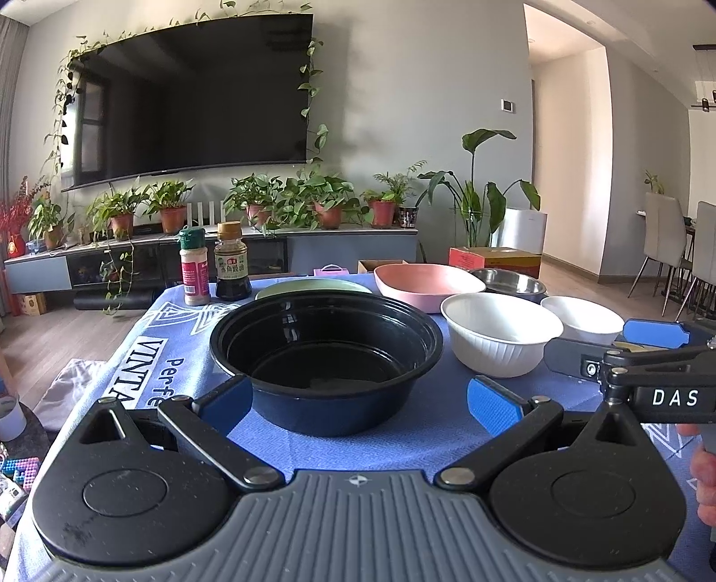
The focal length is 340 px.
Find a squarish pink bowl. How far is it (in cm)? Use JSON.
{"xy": [419, 276], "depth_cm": 44.5}
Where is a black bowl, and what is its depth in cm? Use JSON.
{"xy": [331, 362], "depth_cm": 26.3}
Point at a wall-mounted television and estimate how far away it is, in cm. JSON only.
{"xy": [210, 93], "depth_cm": 128.2}
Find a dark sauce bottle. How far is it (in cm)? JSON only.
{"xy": [229, 251], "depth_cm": 38.0}
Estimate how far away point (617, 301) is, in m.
1.875
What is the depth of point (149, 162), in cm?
133.8
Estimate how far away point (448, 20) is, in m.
1.400
